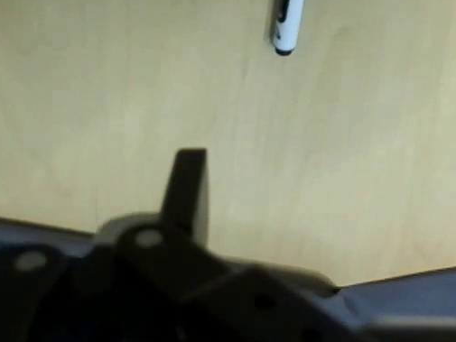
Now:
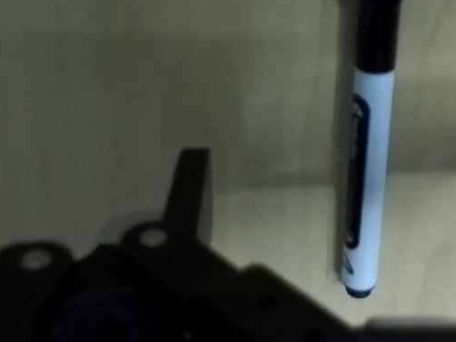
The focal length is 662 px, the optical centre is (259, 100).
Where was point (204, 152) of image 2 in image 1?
on the gripper
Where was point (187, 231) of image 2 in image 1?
on the gripper
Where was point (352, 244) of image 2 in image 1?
[281, 19]
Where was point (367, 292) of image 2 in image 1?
[288, 52]
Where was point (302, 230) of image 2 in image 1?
[250, 7]
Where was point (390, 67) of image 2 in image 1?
out of view
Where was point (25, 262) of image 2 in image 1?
on the gripper
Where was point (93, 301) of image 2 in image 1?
on the gripper
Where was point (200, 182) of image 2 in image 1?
on the gripper
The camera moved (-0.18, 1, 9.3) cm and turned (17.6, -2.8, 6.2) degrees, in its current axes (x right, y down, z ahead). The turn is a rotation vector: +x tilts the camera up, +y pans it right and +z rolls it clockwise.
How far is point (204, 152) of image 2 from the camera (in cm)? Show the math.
In image 1: it moves with the camera, so can't triangulate
Estimated depth ≈ 15.0 cm
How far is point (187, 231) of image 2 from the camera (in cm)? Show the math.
In image 1: it moves with the camera, so can't triangulate
Estimated depth ≈ 11.9 cm
